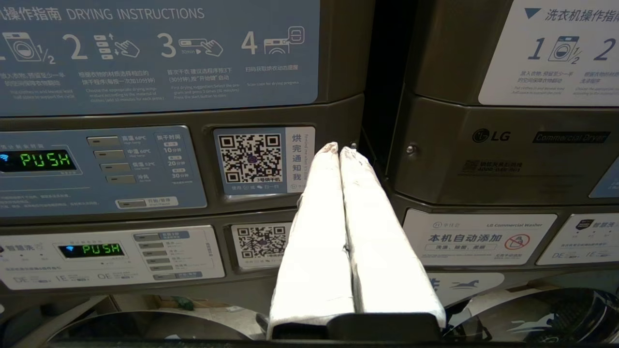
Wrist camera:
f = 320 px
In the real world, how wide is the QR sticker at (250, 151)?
Somewhere near 6.1 centimeters.
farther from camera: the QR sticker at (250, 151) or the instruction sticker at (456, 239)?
The instruction sticker is further.
